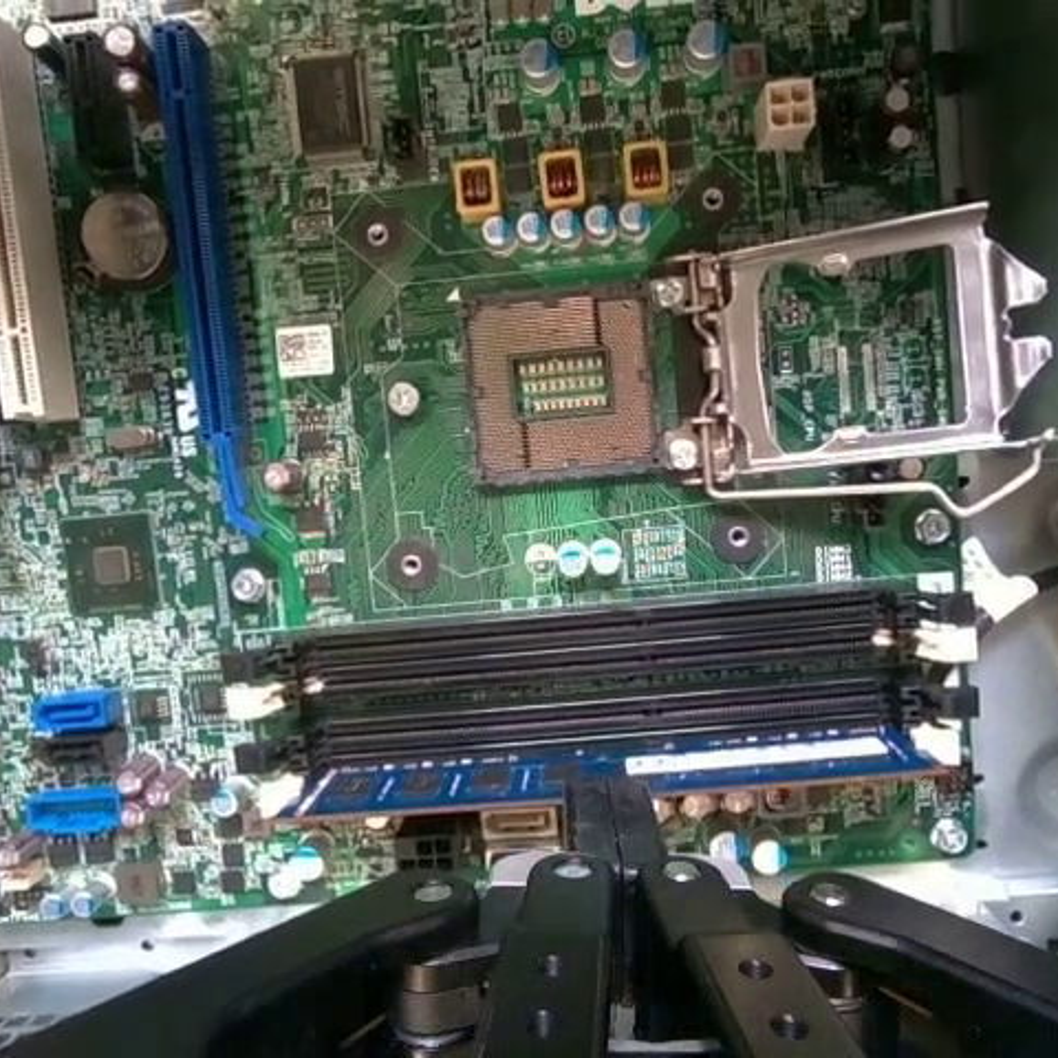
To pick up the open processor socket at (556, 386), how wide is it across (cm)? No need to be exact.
The open processor socket at (556, 386): about 4 centimetres.
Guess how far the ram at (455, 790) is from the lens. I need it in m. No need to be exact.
The depth is 0.19 metres.
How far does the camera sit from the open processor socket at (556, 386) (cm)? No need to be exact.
Looks like 20 centimetres.
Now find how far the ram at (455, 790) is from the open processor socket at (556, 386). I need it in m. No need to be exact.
0.09 metres or so.
